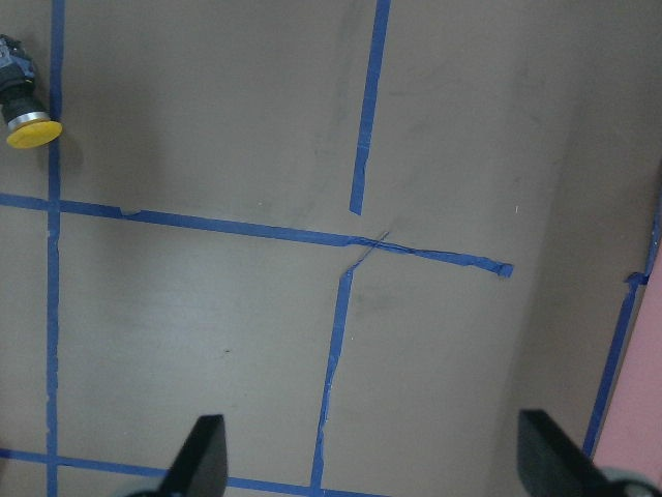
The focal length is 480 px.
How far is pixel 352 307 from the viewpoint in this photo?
0.404 metres

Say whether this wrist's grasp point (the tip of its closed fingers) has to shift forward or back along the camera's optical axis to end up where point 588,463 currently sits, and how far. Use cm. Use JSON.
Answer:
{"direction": "back", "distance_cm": 4.7}

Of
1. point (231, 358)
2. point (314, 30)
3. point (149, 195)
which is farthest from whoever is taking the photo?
point (231, 358)

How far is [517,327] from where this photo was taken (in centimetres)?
40.6

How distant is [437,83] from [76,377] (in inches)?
15.40

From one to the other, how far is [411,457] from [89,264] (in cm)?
32.6

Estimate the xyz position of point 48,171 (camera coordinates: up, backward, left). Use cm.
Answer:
(6.3, -38.5, 22.8)

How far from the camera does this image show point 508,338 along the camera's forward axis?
40.8cm

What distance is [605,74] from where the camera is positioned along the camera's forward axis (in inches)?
14.33

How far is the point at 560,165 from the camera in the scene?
0.378 m

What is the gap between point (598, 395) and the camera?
1.370 ft

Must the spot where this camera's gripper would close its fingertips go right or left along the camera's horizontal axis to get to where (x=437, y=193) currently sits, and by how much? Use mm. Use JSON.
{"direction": "right", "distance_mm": 71}

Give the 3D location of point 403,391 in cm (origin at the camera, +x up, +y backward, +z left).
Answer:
(-12.3, -41.9, -6.2)

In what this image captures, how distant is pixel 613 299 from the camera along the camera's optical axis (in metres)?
0.400

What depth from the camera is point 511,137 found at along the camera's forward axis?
14.74 inches

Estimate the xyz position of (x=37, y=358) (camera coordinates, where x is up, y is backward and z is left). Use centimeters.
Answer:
(-9.5, -41.8, 25.7)

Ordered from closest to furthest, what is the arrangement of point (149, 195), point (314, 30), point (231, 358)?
point (314, 30)
point (149, 195)
point (231, 358)

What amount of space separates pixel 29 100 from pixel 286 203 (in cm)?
20.1

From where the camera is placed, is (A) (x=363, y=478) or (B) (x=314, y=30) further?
(A) (x=363, y=478)

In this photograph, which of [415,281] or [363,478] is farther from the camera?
[363,478]

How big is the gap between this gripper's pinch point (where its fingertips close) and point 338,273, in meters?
0.241

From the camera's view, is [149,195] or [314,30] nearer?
[314,30]

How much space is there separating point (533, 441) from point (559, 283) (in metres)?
0.296

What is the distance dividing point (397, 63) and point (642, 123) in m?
0.196

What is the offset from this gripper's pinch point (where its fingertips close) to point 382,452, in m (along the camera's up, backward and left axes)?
(-0.124, -0.272, -0.033)

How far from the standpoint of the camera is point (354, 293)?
1.319 feet

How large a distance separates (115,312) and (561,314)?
0.377 m
